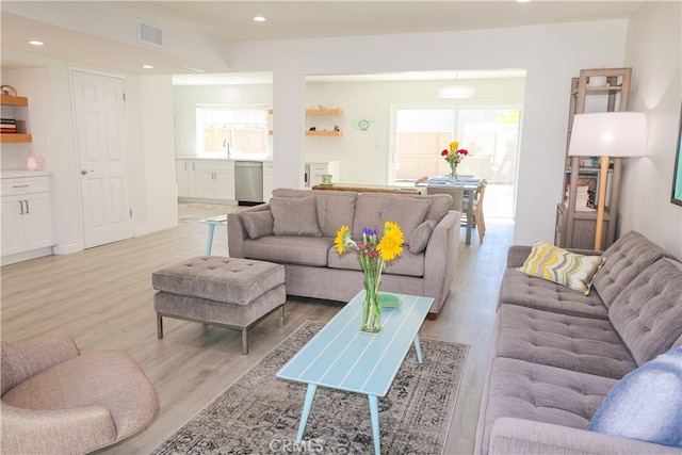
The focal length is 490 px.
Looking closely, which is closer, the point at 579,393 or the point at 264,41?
the point at 579,393

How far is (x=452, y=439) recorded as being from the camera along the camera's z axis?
2.25m

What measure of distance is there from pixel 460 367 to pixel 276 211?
2.21 metres

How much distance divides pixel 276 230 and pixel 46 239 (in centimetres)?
301

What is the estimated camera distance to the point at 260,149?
10.4 meters

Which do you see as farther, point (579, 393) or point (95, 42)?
point (95, 42)

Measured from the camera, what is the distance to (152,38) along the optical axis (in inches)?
189

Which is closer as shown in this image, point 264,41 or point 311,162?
point 264,41

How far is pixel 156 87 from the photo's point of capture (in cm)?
706

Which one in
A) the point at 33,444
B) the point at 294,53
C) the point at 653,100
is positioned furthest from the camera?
the point at 294,53

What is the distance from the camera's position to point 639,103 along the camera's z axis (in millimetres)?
4035

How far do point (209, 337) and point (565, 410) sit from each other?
94.6 inches

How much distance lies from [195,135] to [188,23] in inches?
224

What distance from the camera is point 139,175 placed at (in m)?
6.84

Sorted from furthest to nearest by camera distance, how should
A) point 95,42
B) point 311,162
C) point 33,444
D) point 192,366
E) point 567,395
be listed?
point 311,162
point 95,42
point 192,366
point 567,395
point 33,444

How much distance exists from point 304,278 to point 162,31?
9.70 feet

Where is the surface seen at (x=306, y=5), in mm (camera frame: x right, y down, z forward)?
(-309, -1974, 4383)

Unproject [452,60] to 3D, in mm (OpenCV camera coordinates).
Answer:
(1211, -1820, 5352)

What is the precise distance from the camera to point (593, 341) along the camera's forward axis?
7.53ft

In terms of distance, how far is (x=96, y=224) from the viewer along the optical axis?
6.17 m

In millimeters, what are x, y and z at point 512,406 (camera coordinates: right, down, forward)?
(583, 610, 1678)

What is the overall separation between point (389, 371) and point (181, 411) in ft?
3.66

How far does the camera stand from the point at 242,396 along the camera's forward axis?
2.58 metres
